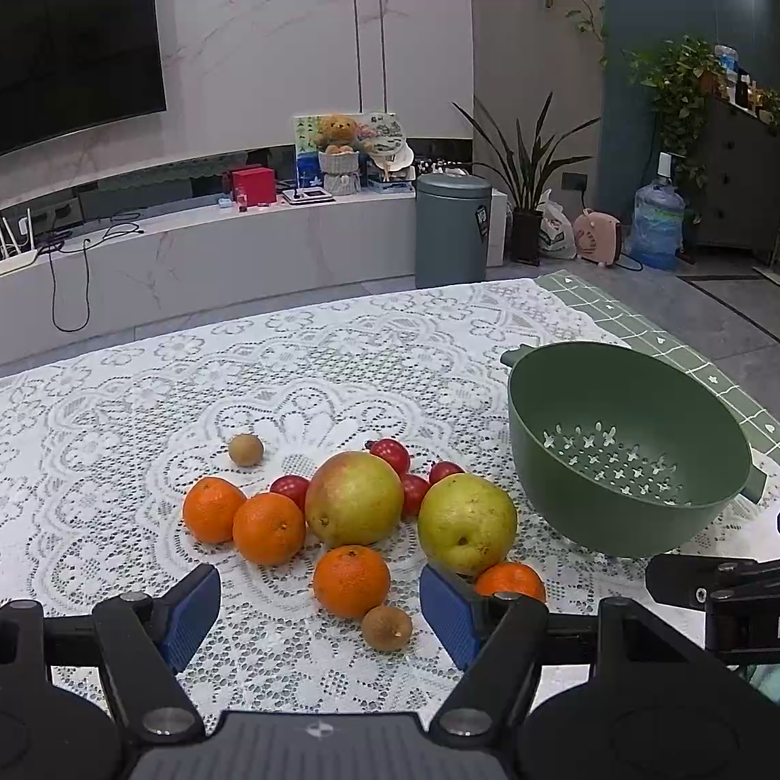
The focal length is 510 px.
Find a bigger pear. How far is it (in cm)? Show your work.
Pixel: (356, 494)
Opposite edges: (306, 503), (403, 494)
Apparent size = sqrt((403 - 306)^2 + (503 - 494)^2) = 97 px
Physical size: about 6.2 cm
Depth = focal length * physical size / apparent size = 510 * 6.2 / 97 = 32.6 cm
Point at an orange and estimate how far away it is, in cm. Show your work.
Pixel: (351, 580)
Opposite edges: (313, 582), (390, 582)
Apparent size = 390 - 313 = 77 px
Physical size: about 4.5 cm
Depth = focal length * physical size / apparent size = 510 * 4.5 / 77 = 29.8 cm
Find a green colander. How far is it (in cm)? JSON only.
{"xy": [627, 455], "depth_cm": 38.9}
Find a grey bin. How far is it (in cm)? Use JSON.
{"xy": [453, 203], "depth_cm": 140.1}
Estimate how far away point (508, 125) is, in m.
1.692
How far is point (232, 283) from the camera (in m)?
1.604
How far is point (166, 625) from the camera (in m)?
0.102
